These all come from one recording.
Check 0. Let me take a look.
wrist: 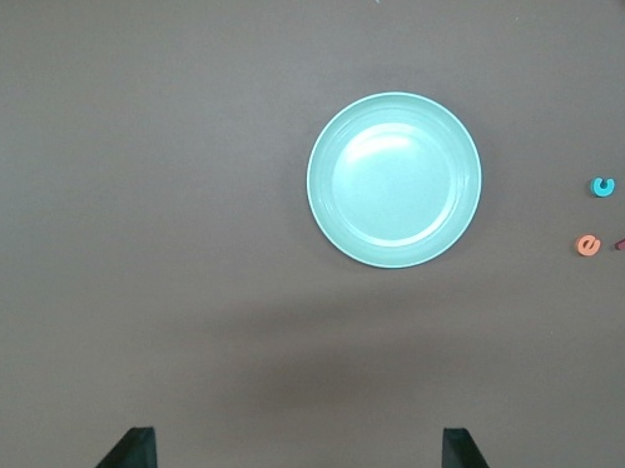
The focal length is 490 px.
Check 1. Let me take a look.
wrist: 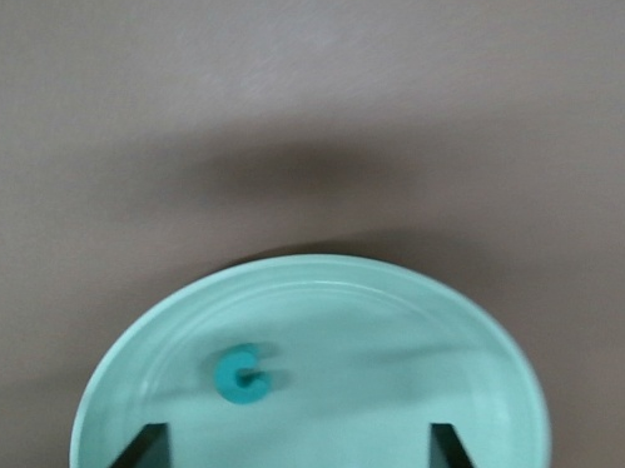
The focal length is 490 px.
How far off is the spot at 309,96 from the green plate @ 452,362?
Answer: 0.125 metres
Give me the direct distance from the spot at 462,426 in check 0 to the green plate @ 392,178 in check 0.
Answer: 0.324 metres
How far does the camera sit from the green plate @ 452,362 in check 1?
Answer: 0.204 metres
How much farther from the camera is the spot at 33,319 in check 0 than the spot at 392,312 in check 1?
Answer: 0.407 metres
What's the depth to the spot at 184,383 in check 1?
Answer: 0.205 metres
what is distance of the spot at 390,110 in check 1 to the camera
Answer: 0.188 metres
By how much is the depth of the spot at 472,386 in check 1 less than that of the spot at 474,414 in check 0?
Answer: 0.388 metres
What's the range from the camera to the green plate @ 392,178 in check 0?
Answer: 0.568 metres
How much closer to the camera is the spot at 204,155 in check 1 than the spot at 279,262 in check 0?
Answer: 0.397 metres
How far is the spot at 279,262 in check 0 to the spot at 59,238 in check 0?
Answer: 0.267 metres
